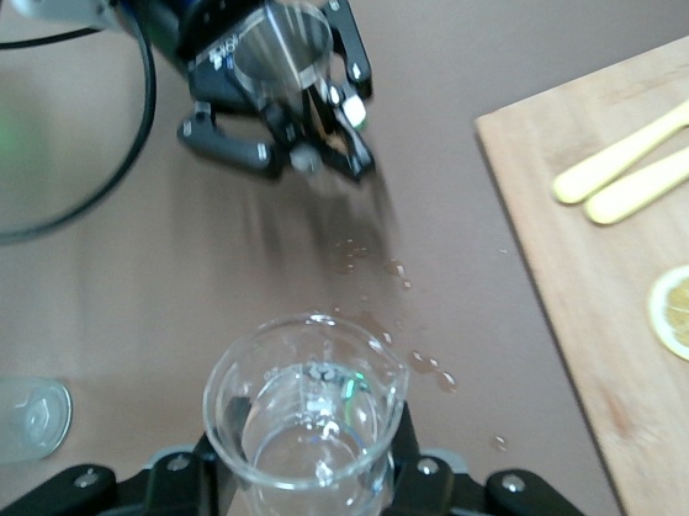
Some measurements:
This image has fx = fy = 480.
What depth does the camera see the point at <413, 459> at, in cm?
11.9
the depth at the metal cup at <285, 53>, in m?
0.232
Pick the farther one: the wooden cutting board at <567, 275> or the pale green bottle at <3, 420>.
pale green bottle
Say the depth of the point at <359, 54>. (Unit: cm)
24.8
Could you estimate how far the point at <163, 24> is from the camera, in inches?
9.8
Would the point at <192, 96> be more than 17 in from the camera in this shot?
No
